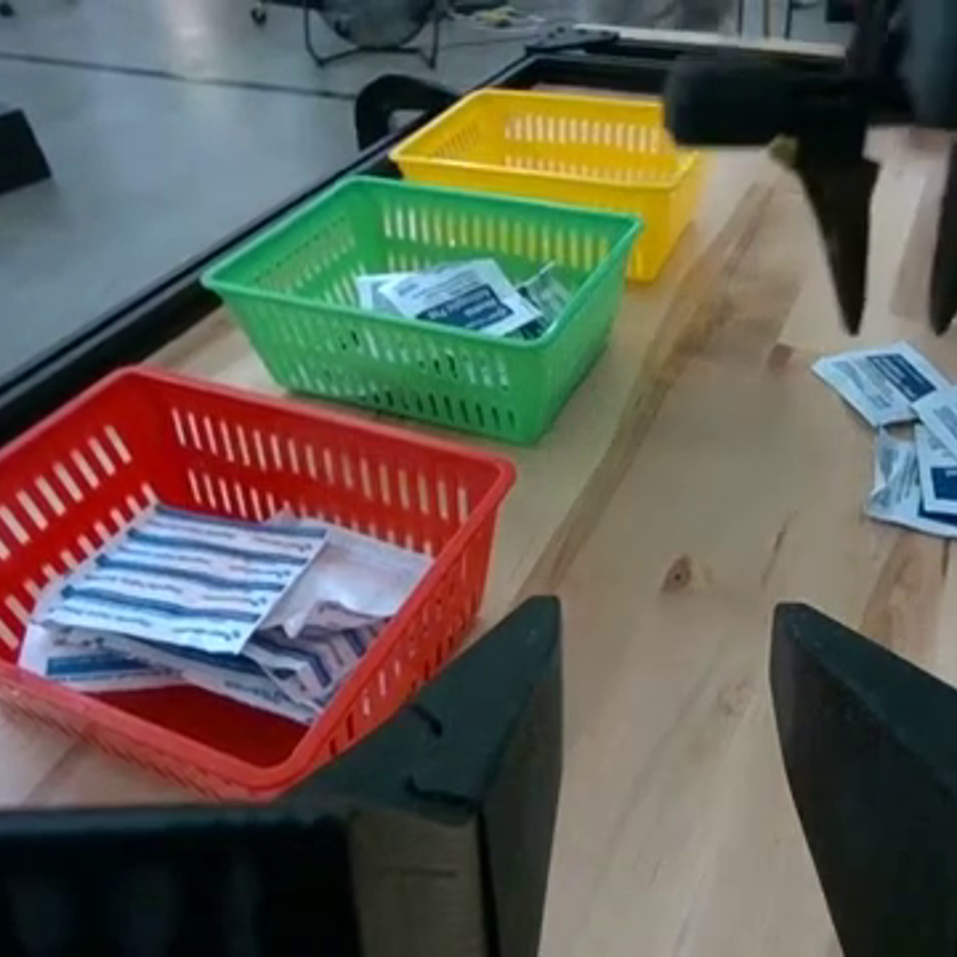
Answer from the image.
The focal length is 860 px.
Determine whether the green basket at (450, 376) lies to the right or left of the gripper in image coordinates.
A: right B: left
B
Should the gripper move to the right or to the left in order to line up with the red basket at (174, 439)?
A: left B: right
A
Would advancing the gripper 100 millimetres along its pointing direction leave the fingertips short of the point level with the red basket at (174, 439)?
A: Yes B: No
A
